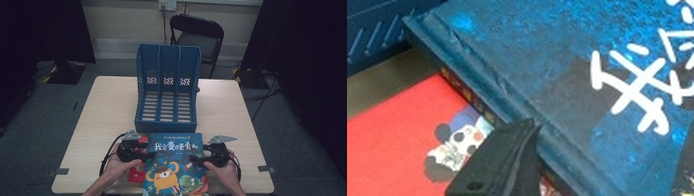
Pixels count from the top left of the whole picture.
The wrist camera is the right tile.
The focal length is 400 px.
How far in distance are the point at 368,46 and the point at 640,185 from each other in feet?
0.376

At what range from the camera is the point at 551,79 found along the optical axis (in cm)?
10.7

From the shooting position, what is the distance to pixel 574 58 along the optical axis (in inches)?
4.44

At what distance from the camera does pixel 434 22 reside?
0.118 m

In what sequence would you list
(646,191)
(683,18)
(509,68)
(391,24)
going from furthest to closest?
(391,24), (683,18), (509,68), (646,191)

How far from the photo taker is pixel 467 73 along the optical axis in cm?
11.0

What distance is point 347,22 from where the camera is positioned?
14.6 centimetres

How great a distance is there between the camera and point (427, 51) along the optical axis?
11.5 cm

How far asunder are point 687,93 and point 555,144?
0.044 metres

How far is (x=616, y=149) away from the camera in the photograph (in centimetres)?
9.5

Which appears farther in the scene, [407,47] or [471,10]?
[407,47]

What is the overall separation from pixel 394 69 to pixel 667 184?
4.60 inches

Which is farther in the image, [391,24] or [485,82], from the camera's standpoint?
[391,24]

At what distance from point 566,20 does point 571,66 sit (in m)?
0.021

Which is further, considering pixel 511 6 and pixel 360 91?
pixel 360 91

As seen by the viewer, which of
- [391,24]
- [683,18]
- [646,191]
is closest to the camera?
[646,191]

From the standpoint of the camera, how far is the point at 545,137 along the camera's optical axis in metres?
0.097

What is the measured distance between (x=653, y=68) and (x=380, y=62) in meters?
0.107

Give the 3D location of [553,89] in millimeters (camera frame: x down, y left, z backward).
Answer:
(-2, -9, -104)

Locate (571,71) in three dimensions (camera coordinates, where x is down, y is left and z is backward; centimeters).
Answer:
(-0.7, -1.4, -10.9)

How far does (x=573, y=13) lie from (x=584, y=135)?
0.048m

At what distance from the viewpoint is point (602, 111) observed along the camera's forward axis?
0.101 metres

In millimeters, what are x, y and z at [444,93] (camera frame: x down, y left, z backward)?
(-1, 20, -114)
